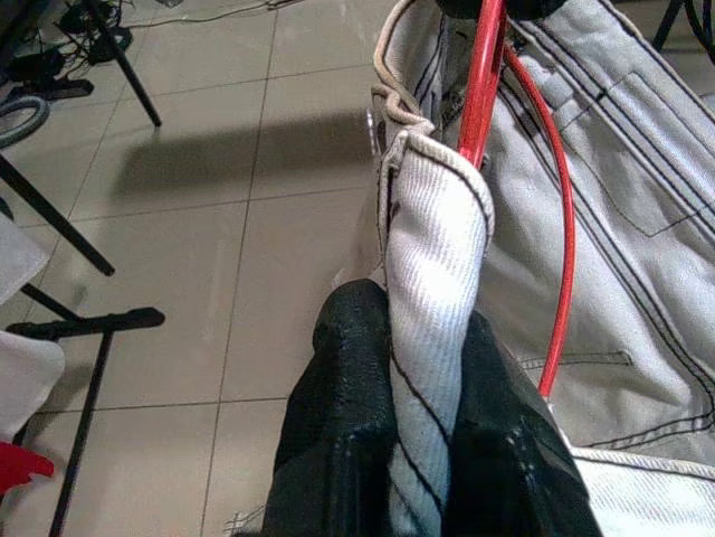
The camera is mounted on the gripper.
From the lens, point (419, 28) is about 0.135 meters away.
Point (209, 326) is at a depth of 1.008 meters.
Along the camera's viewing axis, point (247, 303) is 1.022 meters out.
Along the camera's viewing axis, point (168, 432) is 0.908 meters out.
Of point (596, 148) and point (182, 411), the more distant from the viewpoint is point (182, 411).
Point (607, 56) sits 0.154 meters from the camera.
